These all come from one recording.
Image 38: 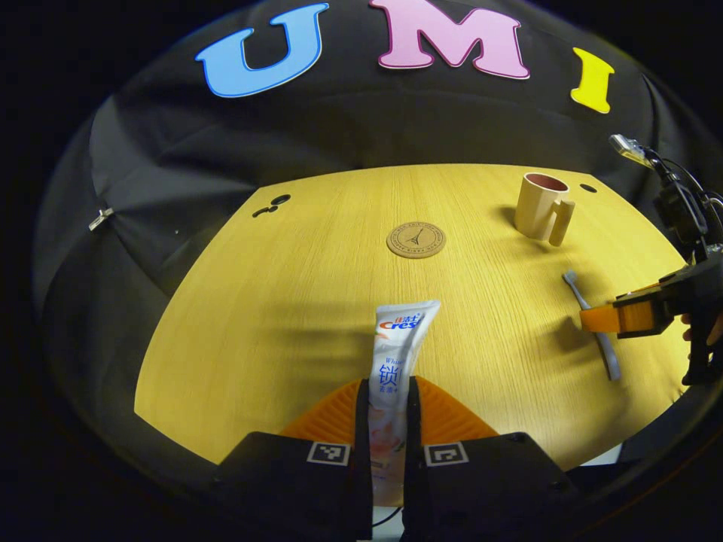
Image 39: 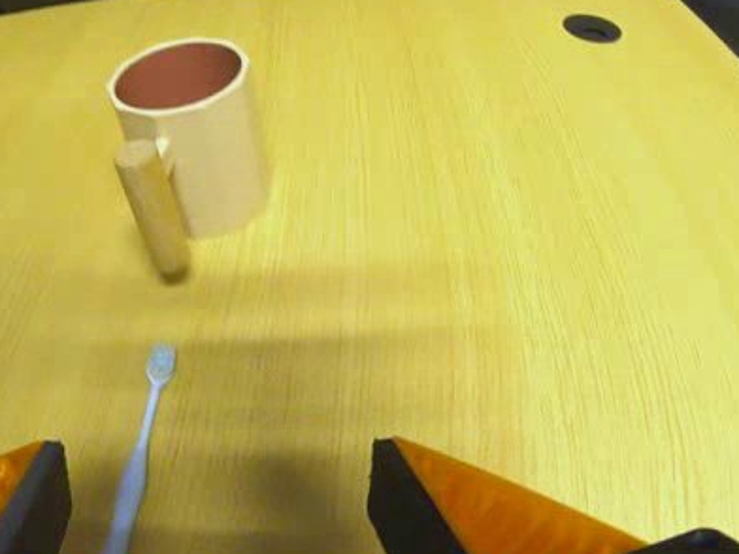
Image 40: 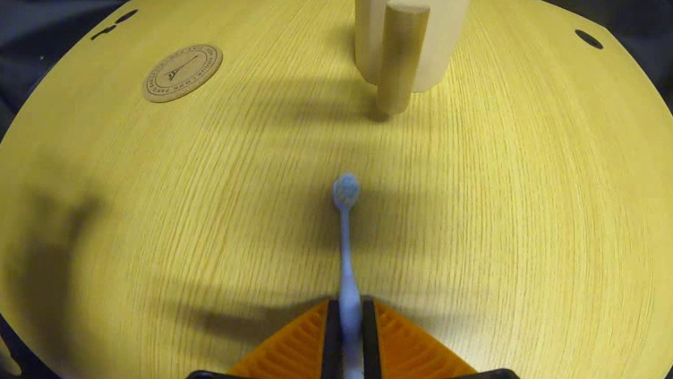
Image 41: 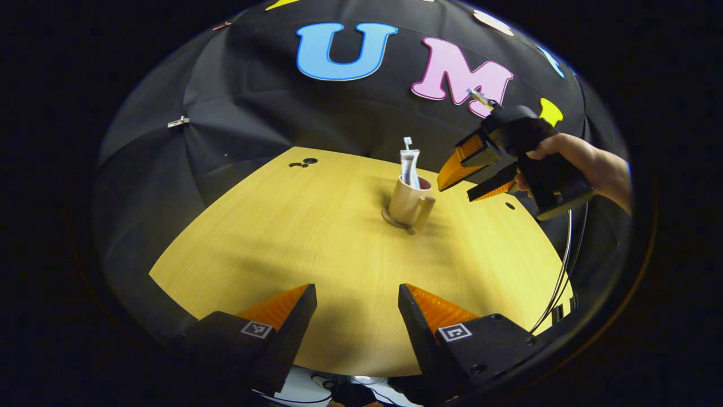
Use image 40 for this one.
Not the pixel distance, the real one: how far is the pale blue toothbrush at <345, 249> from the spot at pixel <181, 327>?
~12.1cm.
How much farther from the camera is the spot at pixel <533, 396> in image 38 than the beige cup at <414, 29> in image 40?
3.5cm.
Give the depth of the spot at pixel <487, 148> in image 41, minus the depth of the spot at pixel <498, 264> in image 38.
-11.9cm.
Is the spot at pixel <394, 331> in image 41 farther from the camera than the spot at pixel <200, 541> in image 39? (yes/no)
No.
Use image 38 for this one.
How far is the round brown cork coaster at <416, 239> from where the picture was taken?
~35.8cm.
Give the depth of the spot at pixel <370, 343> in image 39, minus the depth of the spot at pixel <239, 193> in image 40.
11.9cm.
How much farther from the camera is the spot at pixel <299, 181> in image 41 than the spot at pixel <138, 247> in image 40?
31.2cm.
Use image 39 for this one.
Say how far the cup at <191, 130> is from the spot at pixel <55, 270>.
~13.9cm.
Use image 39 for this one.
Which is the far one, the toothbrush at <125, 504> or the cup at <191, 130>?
The cup.
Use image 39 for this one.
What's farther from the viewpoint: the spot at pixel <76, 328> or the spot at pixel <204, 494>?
The spot at pixel <76, 328>.
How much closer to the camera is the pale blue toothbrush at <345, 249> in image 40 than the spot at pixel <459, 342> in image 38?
6.0cm.
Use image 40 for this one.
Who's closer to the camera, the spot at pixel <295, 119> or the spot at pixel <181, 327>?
The spot at pixel <181, 327>.
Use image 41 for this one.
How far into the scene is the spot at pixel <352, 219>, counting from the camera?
~38.5cm.
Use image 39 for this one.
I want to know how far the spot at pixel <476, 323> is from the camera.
~30.5cm.
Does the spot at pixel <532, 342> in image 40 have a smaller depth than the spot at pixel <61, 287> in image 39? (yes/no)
Yes.
